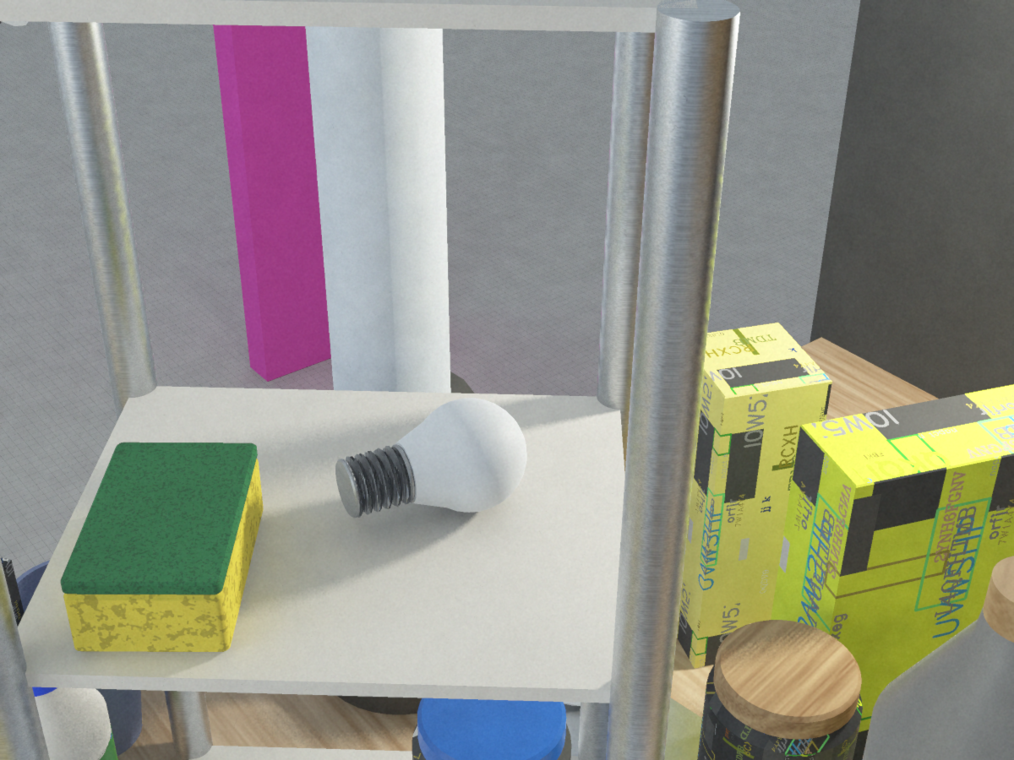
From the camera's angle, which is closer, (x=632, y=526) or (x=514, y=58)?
(x=632, y=526)

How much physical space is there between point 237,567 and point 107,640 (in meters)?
0.05

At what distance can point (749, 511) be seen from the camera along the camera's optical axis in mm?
807

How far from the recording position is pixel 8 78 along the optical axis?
396.8 cm

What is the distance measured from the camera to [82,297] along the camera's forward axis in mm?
2866

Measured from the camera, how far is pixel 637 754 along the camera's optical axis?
1.633 feet

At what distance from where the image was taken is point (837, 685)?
0.66m

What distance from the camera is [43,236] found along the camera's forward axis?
122.26 inches

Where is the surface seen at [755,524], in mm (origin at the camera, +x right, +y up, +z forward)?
(149, -87, 814)

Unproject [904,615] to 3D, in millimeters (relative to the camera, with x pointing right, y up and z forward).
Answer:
(214, -127, 733)

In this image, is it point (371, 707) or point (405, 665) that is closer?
point (405, 665)

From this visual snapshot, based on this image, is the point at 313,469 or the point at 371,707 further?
the point at 371,707

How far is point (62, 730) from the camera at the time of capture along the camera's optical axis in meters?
0.67

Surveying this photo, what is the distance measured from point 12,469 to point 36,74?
2.02 metres

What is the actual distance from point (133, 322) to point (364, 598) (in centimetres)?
19.2

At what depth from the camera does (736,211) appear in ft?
10.66

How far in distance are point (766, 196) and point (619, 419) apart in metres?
2.78
